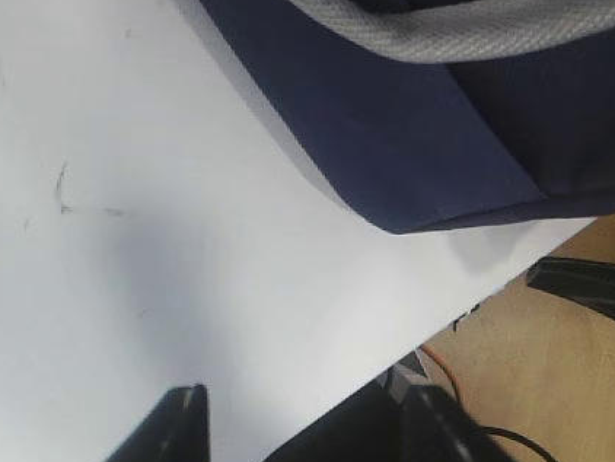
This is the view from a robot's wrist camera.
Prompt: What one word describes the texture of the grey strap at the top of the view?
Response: Woven

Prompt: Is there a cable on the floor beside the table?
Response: Yes, there is.

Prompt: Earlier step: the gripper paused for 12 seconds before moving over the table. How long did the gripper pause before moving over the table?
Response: The gripper paused for 12 seconds.

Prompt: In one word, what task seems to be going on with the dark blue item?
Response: Handling

Prompt: Where along the depth axis is the wooden floor at pixel column 557, row 362, counting from the camera? Use inches.
Response: Around 52.7 in.

Prompt: Distance of the spot at column 337, row 115 from camera < 16 in? Write 1 for yes and 0 for no.
Response: 1

Prompt: Could you estimate how far the bag at pixel column 439, row 127 is from the camera? Use inches.
Response: The bag at pixel column 439, row 127 sits about 9.6 in away.

